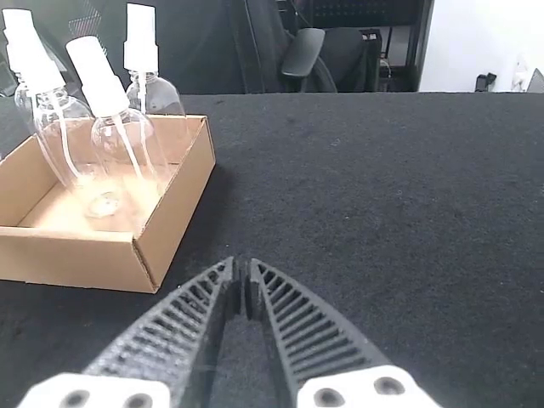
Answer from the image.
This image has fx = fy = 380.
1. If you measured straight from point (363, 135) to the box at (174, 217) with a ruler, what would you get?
18.5 cm.
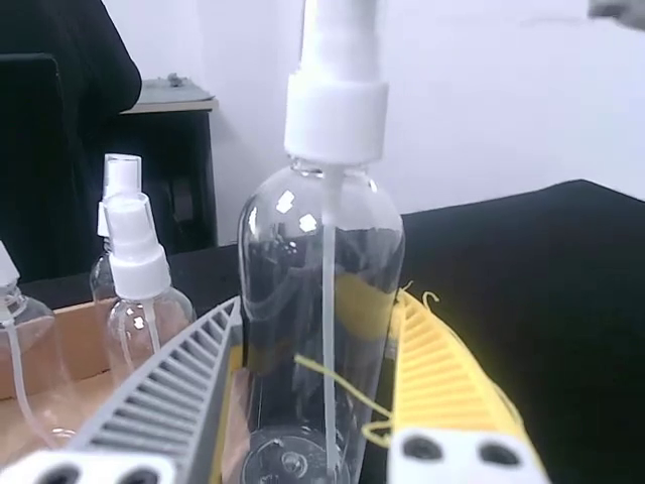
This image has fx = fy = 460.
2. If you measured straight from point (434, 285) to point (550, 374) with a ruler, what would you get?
13.9 cm.
